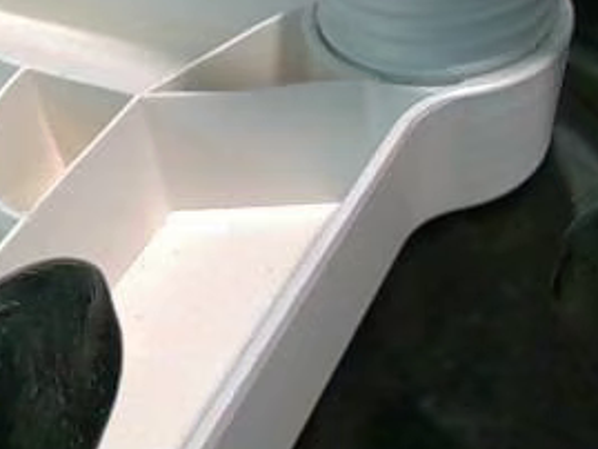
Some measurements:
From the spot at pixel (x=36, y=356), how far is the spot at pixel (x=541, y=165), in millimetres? The real-world distance between the spot at pixel (x=36, y=356) and the spot at pixel (x=541, y=165) is approximately 149 millimetres.
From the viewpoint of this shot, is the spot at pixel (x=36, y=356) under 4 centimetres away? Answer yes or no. no
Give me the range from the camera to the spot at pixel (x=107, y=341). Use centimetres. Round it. Along the camera's viewing axis, the spot at pixel (x=107, y=341) is 10 centimetres out.
